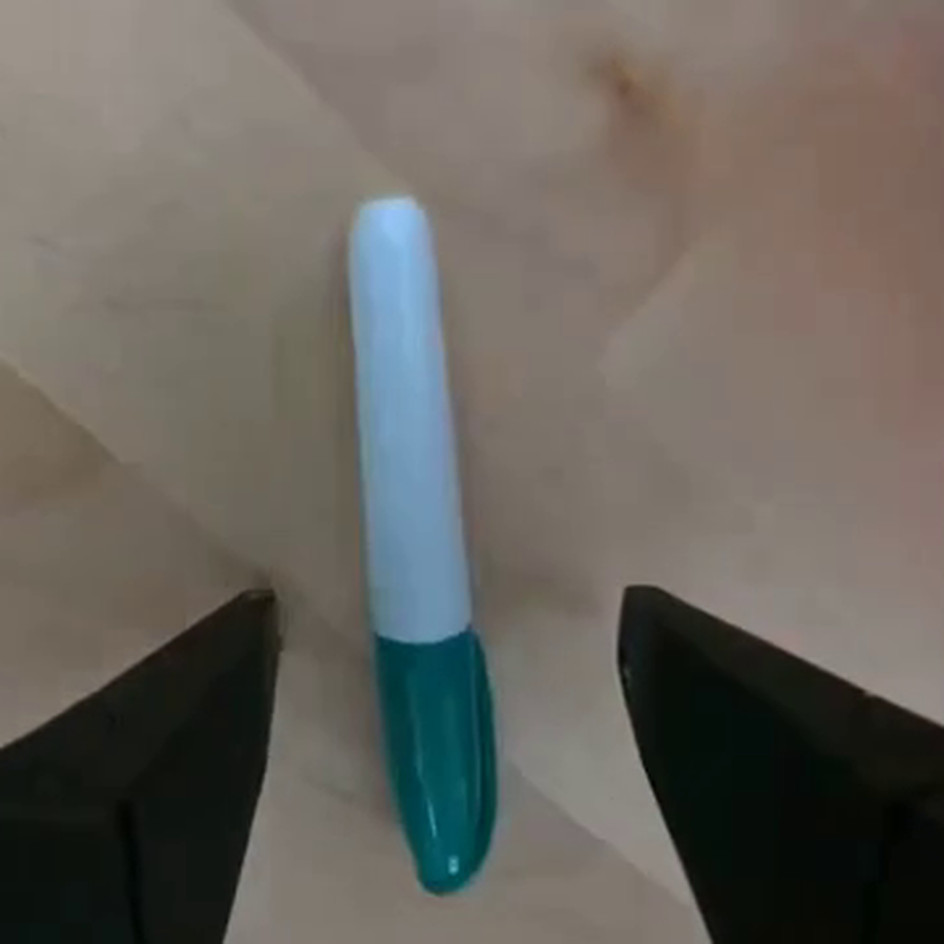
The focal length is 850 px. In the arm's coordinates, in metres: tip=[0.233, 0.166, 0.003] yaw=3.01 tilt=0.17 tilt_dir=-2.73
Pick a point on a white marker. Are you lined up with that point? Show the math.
White marker: pixel (402, 418)
Going straight down, the gripper lands at: (437, 616)
Error right in the picture ≈ -0.005 m
Error up in the picture ≈ 0.026 m
Picture right, in the arm's axes = (cos(yaw), sin(yaw)) = (cos(3.01), sin(3.01)) = (-0.991, 0.131)
Picture up, in the arm's axes = (-sin(yaw), cos(yaw)) = (-0.131, -0.991)
Move = error right * picture right + error up * picture up = -0.005 * (-0.991, 0.131) + 0.026 * (-0.131, -0.991) = (0.002, -0.026) m
Target = tip + move = (0.233, 0.166) + (0.002, -0.026) = (0.235, 0.140) m
Distance to move = sqrt(0.002^2 + (-0.026)^2) = 0.026 m
Lined up (within 0.02 m)? 0.026 >= 0.02, so no
